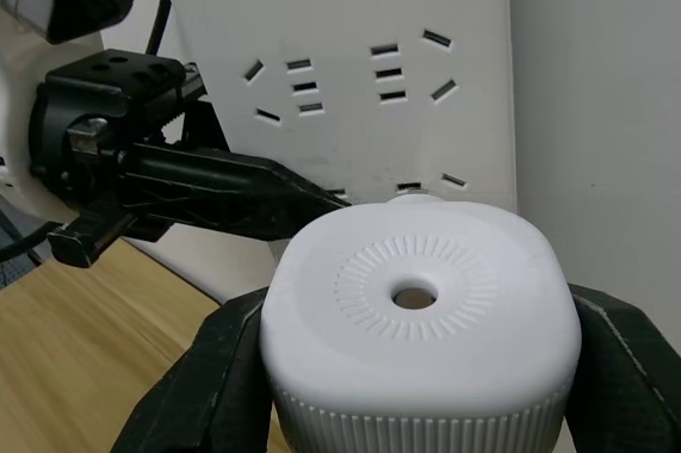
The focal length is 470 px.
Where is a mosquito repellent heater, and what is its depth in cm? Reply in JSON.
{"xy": [421, 364], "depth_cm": 7.0}
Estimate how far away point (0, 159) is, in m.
0.142
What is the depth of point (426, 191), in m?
0.144
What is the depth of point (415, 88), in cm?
12.8
